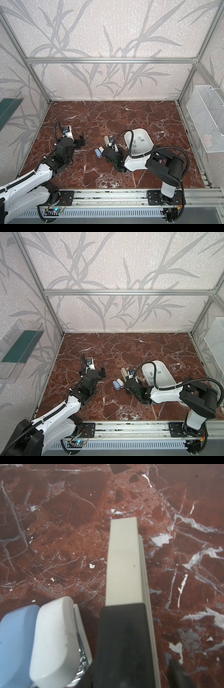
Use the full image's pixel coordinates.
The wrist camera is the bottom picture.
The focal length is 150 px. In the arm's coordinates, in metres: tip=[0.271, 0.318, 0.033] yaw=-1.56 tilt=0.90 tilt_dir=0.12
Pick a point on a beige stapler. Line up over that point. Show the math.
Beige stapler: pixel (124, 563)
Going straight down, the gripper lands at: (131, 665)
Gap right in the image ≈ -0.001 m
Gap up in the image ≈ 0.057 m
Image right, in the arm's axes = (cos(yaw), sin(yaw)) = (cos(-1.56), sin(-1.56)) = (0.011, -1.000)
Image up, in the arm's axes = (-sin(yaw), cos(yaw)) = (1.000, 0.011)
Move = gap right × image right + gap up × image up = -0.001 × (0.011, -1.000) + 0.057 × (1.000, 0.011) = (0.057, 0.002) m
Goal = tip + move = (0.271, 0.318) + (0.057, 0.002) = (0.328, 0.320) m
Length of the move = √(0.057² + 0.002²) = 0.057 m
Lined up already (within 0.02 m)? 0.057 ≥ 0.02, so no
